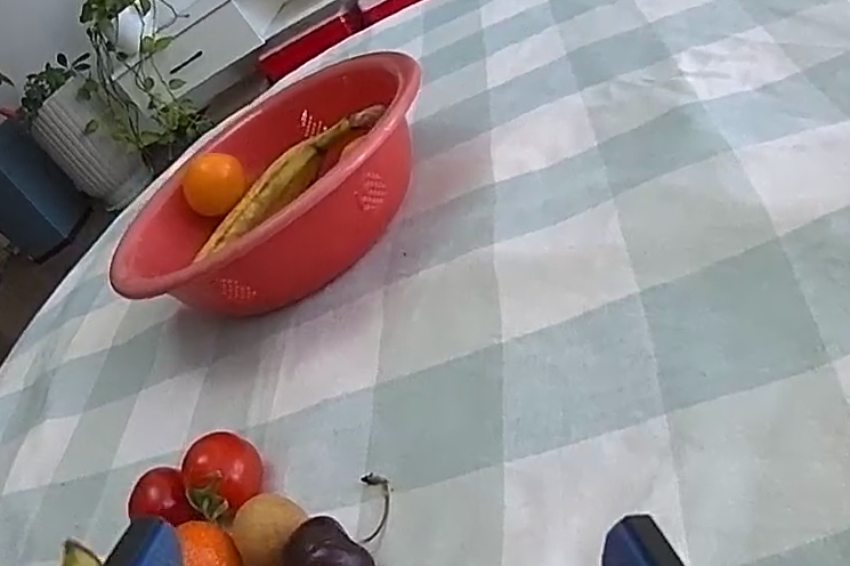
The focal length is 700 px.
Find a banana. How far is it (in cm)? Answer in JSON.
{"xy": [293, 170], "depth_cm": 39.6}
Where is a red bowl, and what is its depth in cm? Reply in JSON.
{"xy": [343, 212], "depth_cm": 30.2}
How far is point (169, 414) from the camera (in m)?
0.34
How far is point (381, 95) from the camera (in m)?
0.37
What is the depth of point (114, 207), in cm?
243.7
